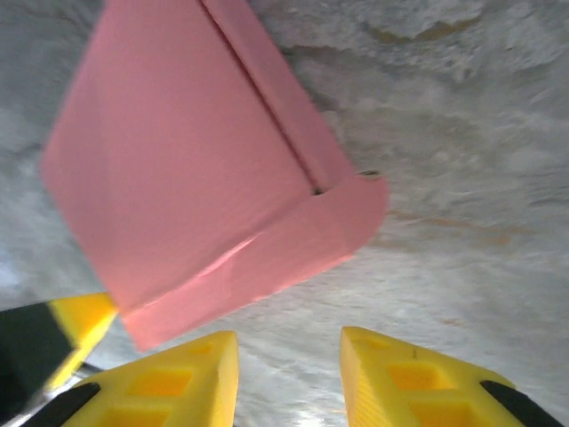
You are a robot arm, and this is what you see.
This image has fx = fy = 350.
(1) Given the spot at pixel <404, 223> and the spot at pixel <326, 278>, return the one closer to the camera.
Solution: The spot at pixel <404, 223>.
(2) What's the distance to the spot at pixel <62, 271> from the camera position?
Solution: 47.0 cm.
(3) Depth check: is the spot at pixel <501, 267> in front of the spot at pixel <549, 35> from the camera's point of view? Answer yes or no.
Solution: No.
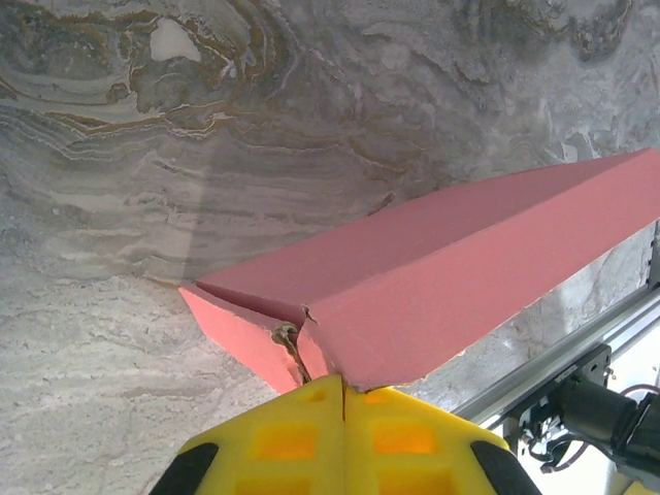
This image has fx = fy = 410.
(4) Given the spot at pixel <428, 38> and the spot at pixel <304, 395>, return the one closer to the camera.
Solution: The spot at pixel <304, 395>.
(5) What's the distance to the spot at pixel <599, 479> from the camera position?
Solution: 61.0 cm.
(6) Depth check: is the spot at pixel <438, 257> in front of the spot at pixel <227, 160> from the camera's point of view? Answer yes or no.
Solution: Yes.
